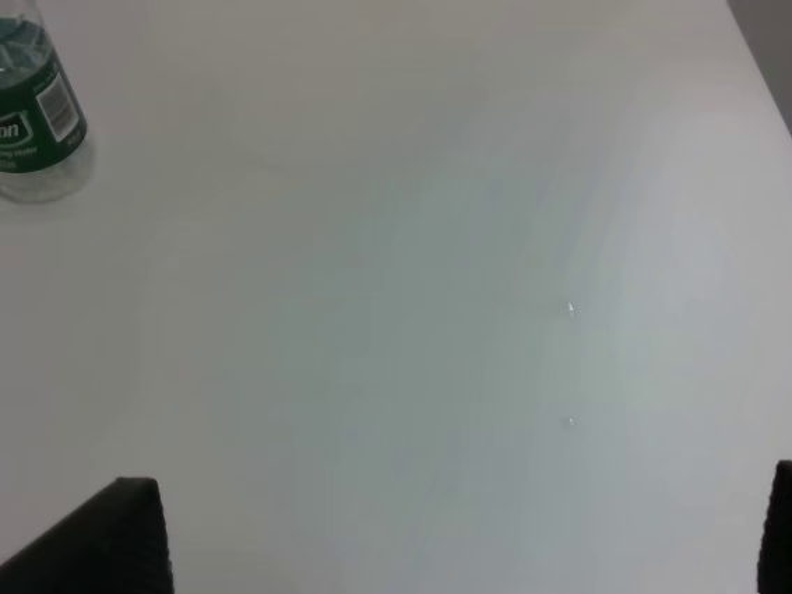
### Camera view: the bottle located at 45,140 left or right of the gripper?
left

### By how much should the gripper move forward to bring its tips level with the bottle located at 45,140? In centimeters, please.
34.1 cm

